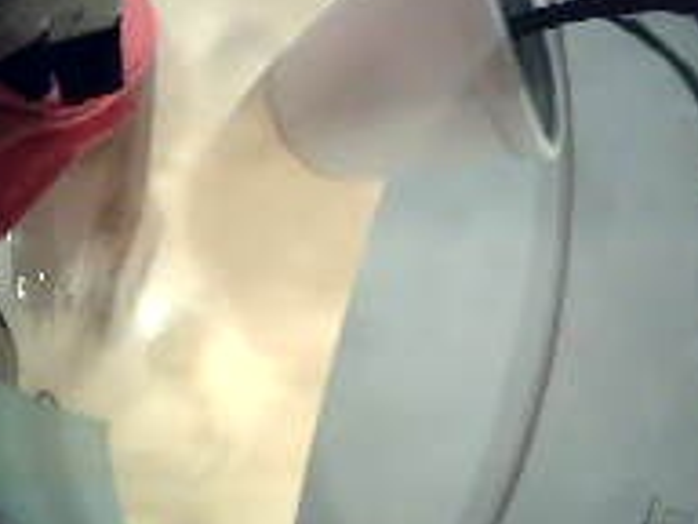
What distance is the surface at (154, 260) from the camera at in millimeters?
About 196 millimeters.
What distance is the surface at (499, 27) from the camera at in millimeters?
About 84 millimeters.
What distance is the surface at (438, 427) from the camera at in millimeters?
About 618 millimeters.
